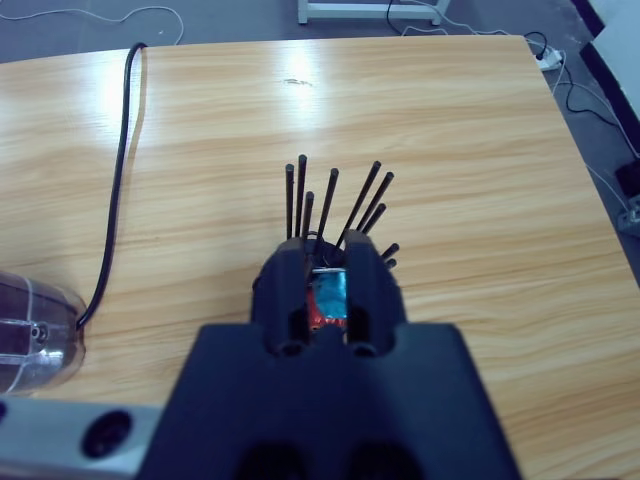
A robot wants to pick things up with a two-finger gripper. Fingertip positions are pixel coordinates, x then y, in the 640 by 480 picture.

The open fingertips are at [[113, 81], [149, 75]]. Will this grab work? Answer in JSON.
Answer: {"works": true}

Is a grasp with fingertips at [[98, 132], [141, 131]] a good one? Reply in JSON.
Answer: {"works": false, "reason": "off_balance"}

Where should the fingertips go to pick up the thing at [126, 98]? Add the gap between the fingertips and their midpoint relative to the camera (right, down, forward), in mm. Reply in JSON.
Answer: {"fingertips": [[119, 85], [140, 85]], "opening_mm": 26, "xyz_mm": [-247, -211, 366]}

